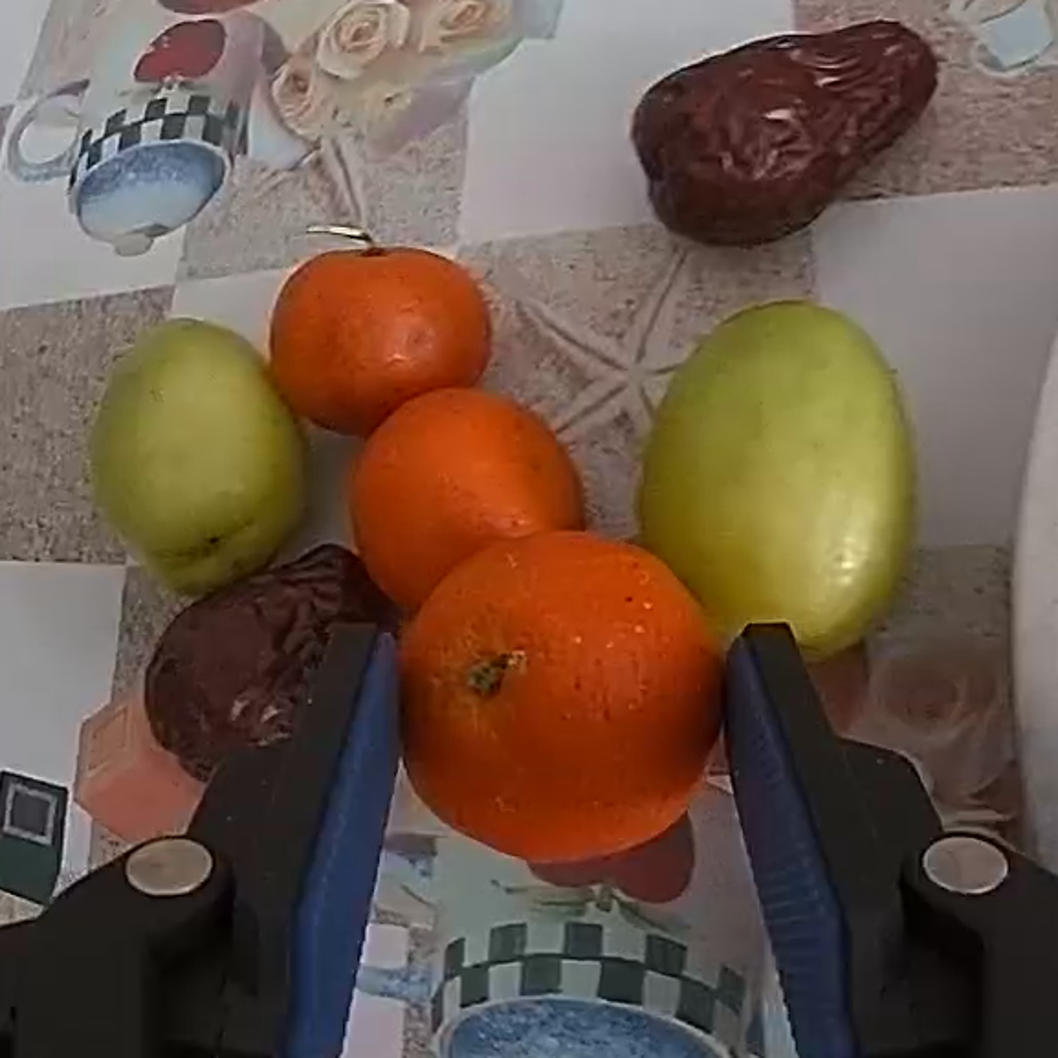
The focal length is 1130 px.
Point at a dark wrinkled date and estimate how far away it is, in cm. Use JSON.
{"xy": [754, 136], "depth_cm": 17.0}
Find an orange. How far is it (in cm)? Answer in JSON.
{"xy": [560, 666], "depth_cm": 11.6}
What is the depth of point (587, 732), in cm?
11.5
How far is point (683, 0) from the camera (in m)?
0.217
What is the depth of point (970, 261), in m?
0.180
